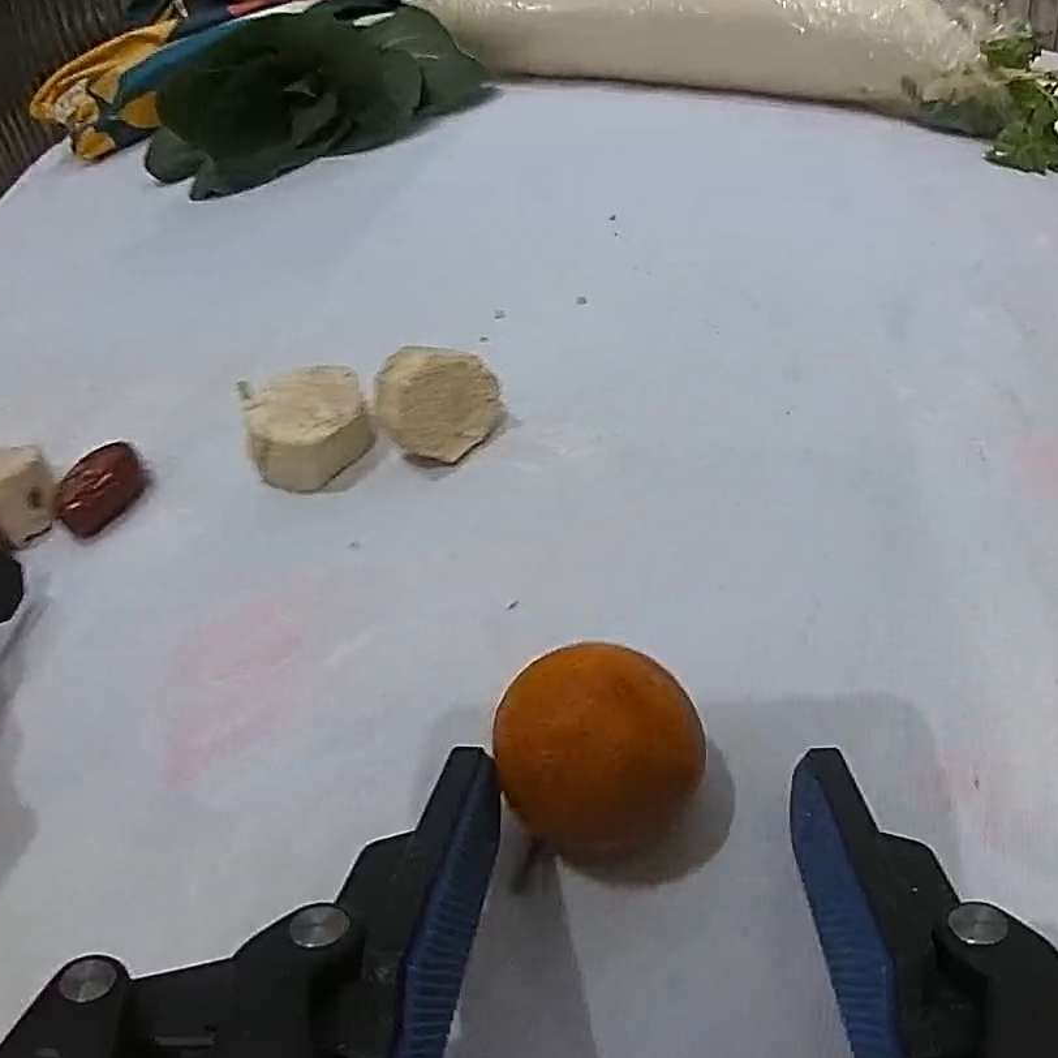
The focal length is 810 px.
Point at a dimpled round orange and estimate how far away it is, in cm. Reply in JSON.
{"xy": [601, 773], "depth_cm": 10.9}
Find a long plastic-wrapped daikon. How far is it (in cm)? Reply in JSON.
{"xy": [705, 24], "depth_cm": 29.8}
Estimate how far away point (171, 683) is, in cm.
15.1
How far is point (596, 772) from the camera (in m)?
0.109
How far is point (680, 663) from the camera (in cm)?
14.8
